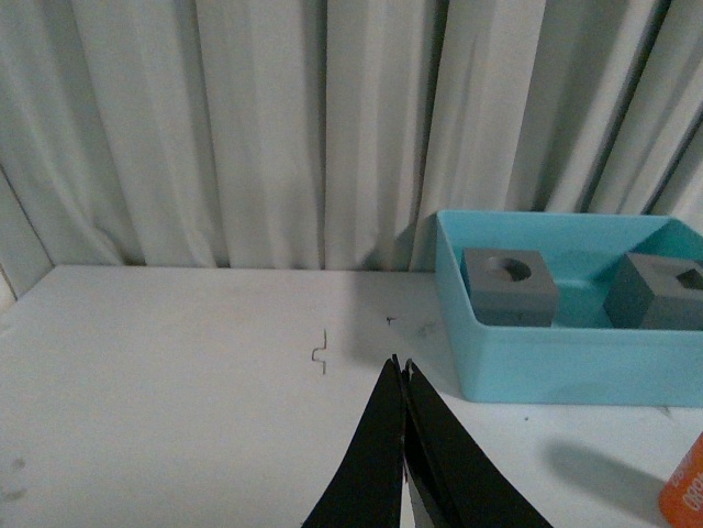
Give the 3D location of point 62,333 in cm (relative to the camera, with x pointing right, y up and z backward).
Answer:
(-34.0, -7.5, -51.1)

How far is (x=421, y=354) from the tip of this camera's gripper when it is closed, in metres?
0.406

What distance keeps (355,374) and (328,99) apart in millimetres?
301

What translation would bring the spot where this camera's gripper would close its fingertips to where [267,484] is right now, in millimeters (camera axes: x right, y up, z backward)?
(-79, -157, -262)

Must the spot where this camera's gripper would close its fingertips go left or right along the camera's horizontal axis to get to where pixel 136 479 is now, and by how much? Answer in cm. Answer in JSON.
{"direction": "left", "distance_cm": 18.9}

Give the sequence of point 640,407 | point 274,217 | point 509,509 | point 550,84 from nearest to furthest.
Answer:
point 509,509 < point 640,407 < point 550,84 < point 274,217

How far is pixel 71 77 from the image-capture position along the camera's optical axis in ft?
1.570

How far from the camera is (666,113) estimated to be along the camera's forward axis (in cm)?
49.4

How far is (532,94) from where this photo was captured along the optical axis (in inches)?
19.60

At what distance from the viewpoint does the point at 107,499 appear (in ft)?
1.148

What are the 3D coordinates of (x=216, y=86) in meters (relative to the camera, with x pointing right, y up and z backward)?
(-0.145, 0.199, -0.472)

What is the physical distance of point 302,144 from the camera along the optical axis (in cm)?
51.9

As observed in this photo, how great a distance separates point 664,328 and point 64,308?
70.8cm

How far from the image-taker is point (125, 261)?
632 mm

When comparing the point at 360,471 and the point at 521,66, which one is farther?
the point at 521,66

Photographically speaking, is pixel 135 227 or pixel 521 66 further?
pixel 135 227

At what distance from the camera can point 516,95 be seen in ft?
1.582

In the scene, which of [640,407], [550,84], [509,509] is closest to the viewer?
[509,509]

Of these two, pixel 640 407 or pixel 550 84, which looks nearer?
pixel 640 407

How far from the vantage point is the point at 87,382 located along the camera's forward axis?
0.454m

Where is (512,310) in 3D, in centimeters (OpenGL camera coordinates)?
(17.0, -4.3, -46.2)

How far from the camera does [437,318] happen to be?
0.548 m

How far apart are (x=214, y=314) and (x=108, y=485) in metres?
0.226

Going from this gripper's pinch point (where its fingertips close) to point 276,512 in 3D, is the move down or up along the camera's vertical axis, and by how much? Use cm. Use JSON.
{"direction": "down", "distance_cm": 17.0}

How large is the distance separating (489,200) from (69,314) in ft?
1.800

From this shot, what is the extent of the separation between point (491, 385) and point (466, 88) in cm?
30.7

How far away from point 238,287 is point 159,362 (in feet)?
0.495
